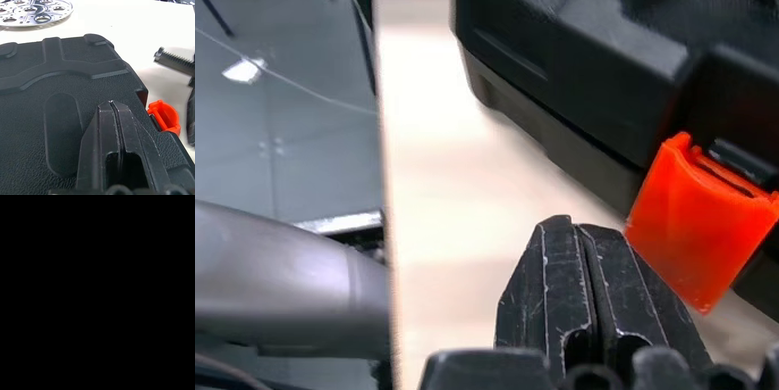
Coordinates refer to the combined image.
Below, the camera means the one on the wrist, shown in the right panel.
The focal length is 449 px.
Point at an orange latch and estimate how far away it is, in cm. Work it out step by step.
Location: (704, 217)
Endpoints: (646, 174), (751, 257)
Span in the image = sqrt((751 - 646)^2 + (257 - 174)^2) = 134 px
True span: about 2.9 cm
Depth = focal length * true span / span in the image = 449 * 2.9 / 134 = 9.7 cm
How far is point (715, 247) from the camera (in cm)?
9.5
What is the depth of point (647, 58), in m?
0.11
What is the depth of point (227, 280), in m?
0.28
